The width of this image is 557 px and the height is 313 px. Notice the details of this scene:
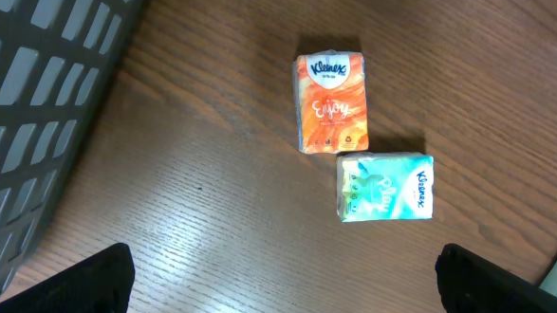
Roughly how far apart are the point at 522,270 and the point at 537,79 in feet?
0.588

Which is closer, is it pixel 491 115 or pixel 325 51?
pixel 325 51

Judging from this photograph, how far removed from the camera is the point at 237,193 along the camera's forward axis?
26.1 centimetres

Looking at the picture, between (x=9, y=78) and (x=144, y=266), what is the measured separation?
0.605 ft

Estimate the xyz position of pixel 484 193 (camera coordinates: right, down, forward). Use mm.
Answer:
(188, 33, 277)

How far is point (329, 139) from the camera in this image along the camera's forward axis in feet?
0.759

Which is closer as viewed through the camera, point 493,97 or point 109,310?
point 109,310

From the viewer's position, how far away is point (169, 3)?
0.792 feet

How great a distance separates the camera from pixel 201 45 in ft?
0.809

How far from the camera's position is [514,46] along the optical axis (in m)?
0.265

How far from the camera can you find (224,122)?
25.4 cm

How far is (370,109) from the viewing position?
0.262m

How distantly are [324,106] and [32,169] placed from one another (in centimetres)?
19.3

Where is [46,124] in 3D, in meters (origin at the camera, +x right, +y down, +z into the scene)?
(-0.133, -0.018, 0.177)

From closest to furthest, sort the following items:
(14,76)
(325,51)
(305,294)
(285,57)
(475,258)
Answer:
(475,258)
(14,76)
(325,51)
(285,57)
(305,294)

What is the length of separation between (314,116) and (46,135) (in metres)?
0.171

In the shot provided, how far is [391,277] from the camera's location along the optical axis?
280 mm

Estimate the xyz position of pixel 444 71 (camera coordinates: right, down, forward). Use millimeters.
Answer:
(144, -74, 263)

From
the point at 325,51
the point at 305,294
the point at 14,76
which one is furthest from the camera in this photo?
the point at 305,294

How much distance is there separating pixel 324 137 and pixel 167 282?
182 mm

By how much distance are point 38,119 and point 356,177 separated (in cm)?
20.5

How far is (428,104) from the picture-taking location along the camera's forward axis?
265 millimetres

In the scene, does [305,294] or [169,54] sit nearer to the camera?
[169,54]
